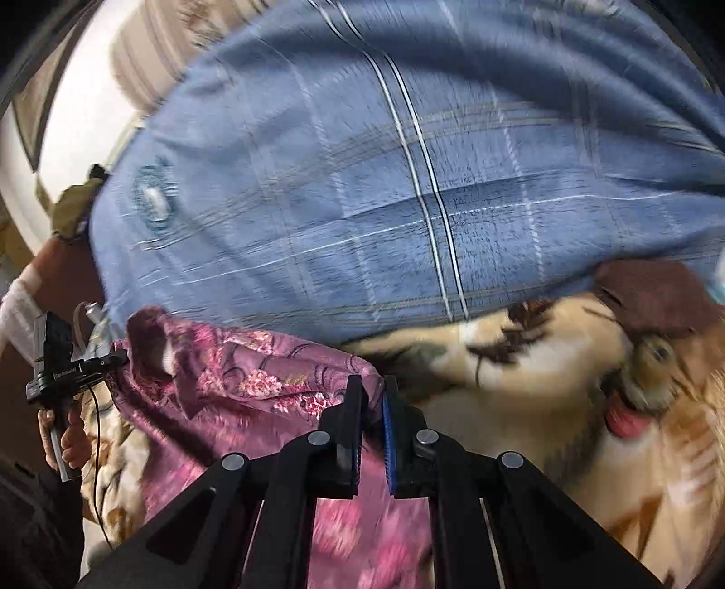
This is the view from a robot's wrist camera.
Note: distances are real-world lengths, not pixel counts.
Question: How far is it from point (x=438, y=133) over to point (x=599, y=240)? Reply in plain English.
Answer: 172 millimeters

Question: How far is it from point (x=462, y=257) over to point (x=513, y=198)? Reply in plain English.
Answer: 73 millimeters

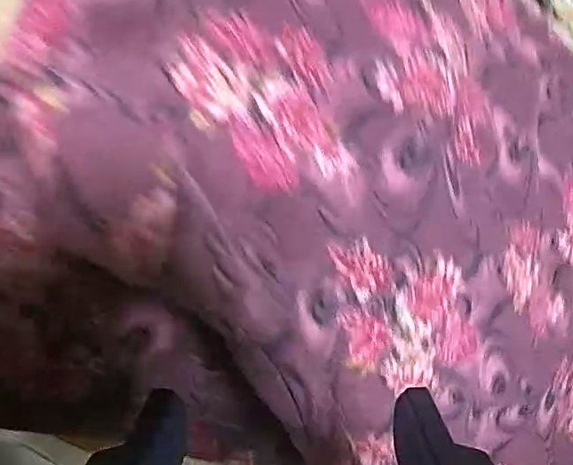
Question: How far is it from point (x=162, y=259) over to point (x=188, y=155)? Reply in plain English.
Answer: 30 millimeters

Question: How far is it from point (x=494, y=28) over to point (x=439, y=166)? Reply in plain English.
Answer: 97 millimeters

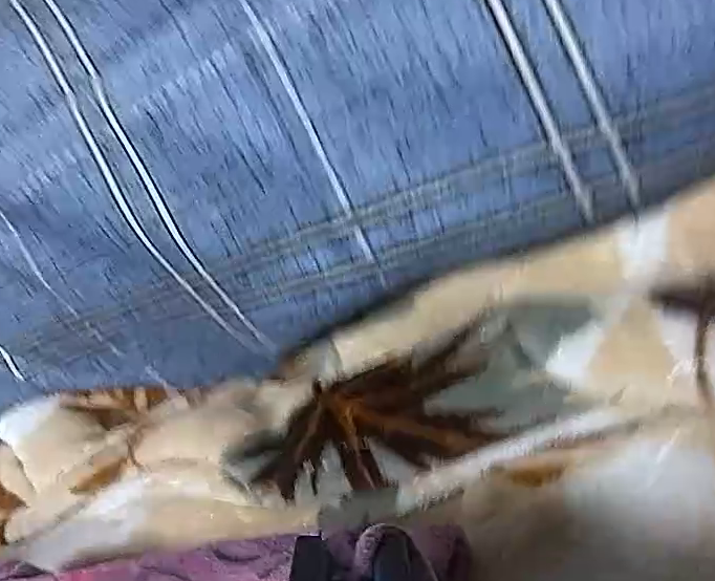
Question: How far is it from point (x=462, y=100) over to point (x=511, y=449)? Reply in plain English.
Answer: 106 millimeters

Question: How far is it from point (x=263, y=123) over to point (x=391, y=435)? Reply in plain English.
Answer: 113 millimeters

